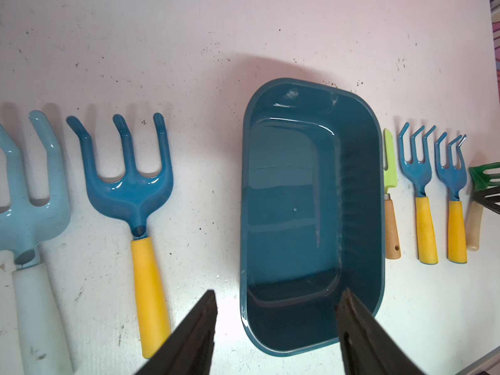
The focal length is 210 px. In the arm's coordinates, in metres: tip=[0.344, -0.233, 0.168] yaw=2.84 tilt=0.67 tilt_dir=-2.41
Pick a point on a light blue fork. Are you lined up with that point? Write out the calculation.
Light blue fork: at (35, 301)
Spot straight below the gripper: (225, 244)
Offset right in the image ≈ -0.150 m
Offset up in the image ≈ -0.029 m
Image right, in the arm's axes = (cos(yaw), sin(yaw)) = (cos(2.84), sin(2.84)) = (-0.955, 0.297)
Image up, in the arm's axes = (-sin(yaw), cos(yaw)) = (-0.297, -0.955)
Move = offset right × image right + offset up × image up = -0.150 × (-0.955, 0.297) + (-0.029) × (-0.297, -0.955) = (0.152, -0.017) m
Target = tip + move = (0.344, -0.233) + (0.152, -0.017) = (0.496, -0.250) m
Length of the move = √(0.152² + (-0.017)²) = 0.153 m
Lined up (within 0.02 m)? 0.153 ≥ 0.02, so no
